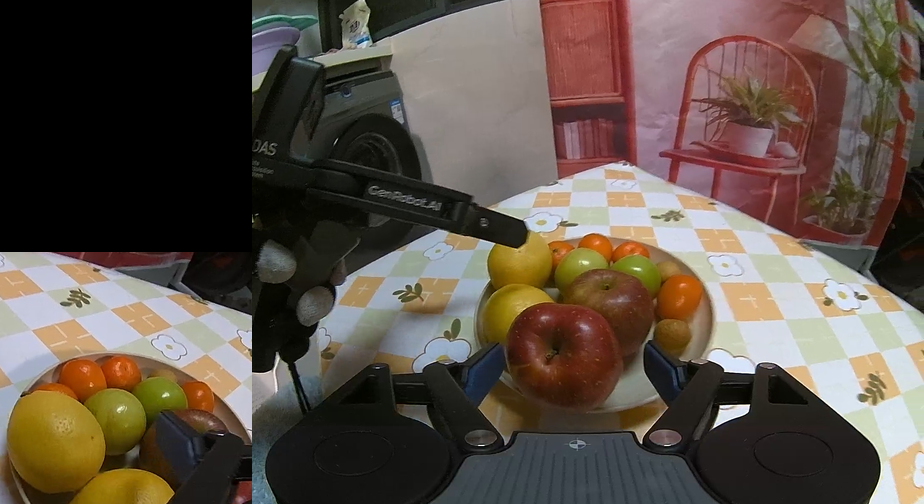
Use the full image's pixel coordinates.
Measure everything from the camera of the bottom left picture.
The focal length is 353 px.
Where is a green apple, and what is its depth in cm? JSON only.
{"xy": [116, 418], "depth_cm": 22.0}
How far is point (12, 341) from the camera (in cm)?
32.6
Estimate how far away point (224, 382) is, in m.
0.355
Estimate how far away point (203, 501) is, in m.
0.066
